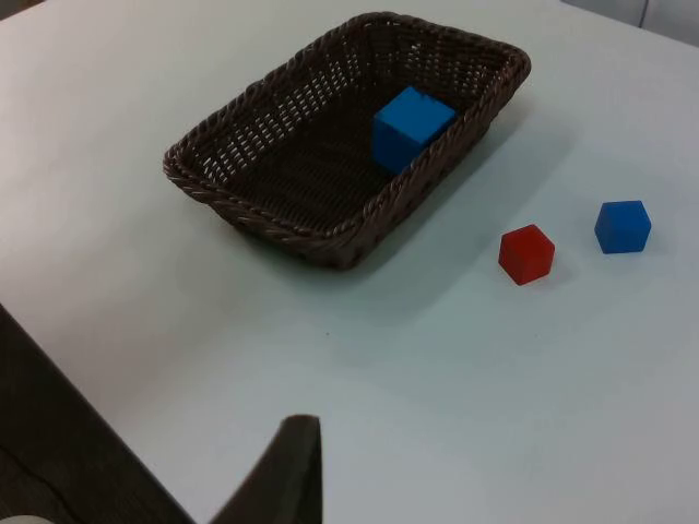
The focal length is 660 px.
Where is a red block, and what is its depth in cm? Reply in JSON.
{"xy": [526, 252], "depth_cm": 48.6}
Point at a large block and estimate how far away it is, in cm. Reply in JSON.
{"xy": [413, 128], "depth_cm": 53.4}
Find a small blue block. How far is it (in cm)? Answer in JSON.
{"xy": [623, 226], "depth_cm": 49.8}
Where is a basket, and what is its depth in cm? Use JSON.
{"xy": [272, 164], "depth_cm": 59.8}
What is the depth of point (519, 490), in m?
0.397
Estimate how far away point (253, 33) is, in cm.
77.9
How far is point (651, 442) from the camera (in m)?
0.412
